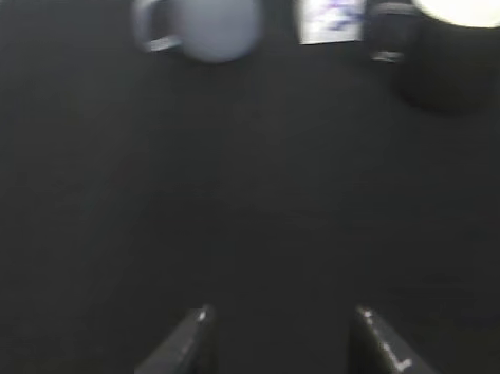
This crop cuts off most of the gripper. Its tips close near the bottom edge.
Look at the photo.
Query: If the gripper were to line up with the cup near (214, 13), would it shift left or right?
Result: left
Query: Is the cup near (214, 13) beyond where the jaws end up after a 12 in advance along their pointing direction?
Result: yep
